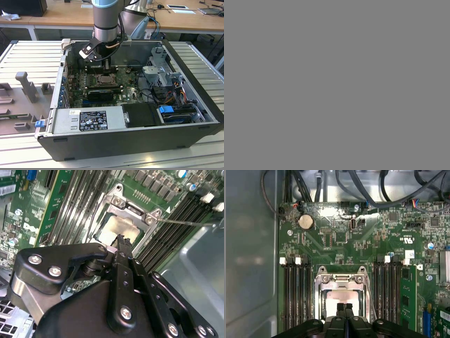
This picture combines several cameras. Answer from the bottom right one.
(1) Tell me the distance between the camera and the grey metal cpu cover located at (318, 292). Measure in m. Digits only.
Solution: 0.192
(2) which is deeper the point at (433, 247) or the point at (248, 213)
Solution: point at (433, 247)
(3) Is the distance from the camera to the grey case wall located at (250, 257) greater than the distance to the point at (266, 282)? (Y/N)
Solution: N
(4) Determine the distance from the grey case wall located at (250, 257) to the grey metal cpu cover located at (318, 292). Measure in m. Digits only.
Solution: 0.095
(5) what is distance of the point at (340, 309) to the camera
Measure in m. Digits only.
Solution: 0.146
